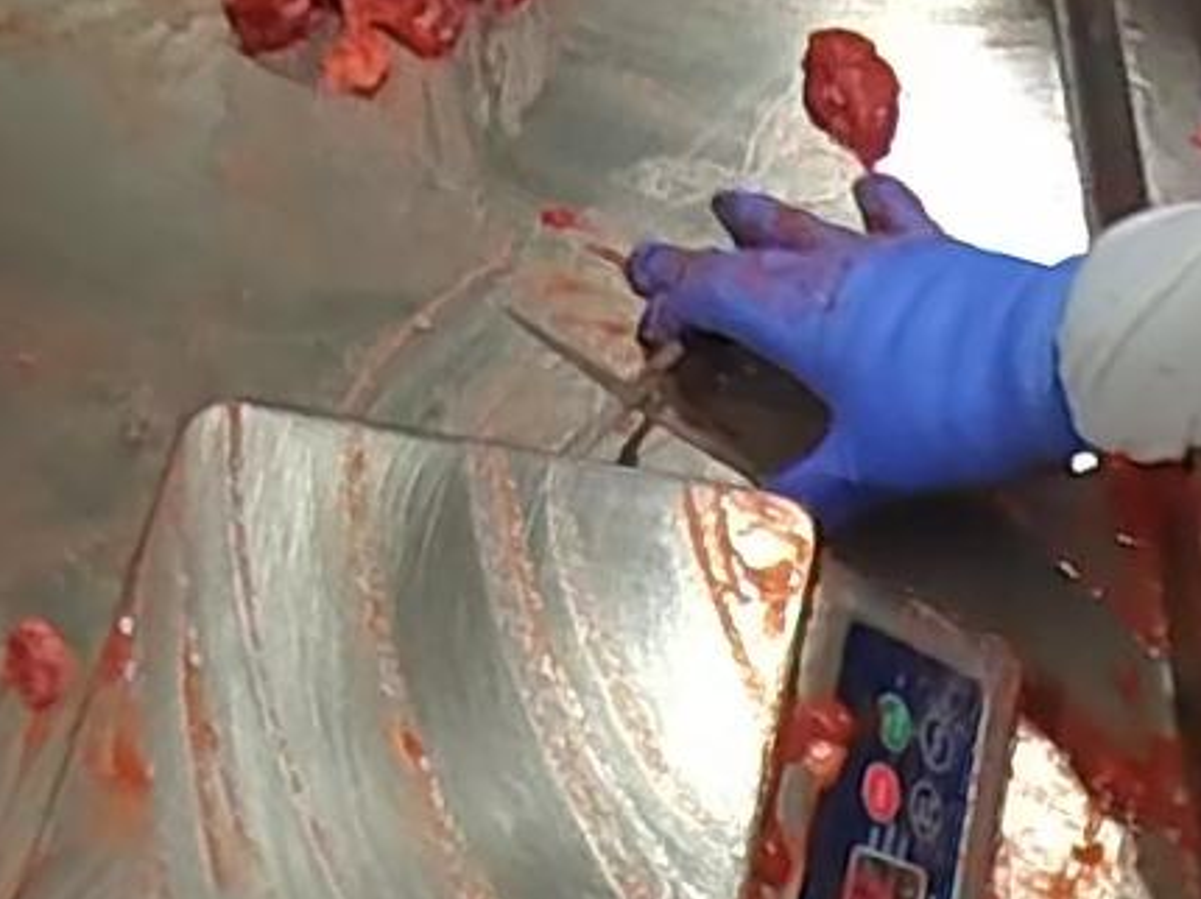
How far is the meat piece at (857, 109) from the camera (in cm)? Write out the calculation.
Edge pixels: (863, 34), (863, 171)
Actual span ≈ 5.4 cm
Span in the image = 171 - 34 = 137 px
Focal length ≈ 1590 px
Distance from the camera = focal length · actual span / span in the image = 1590 · 5.4 / 137 = 62.7 cm
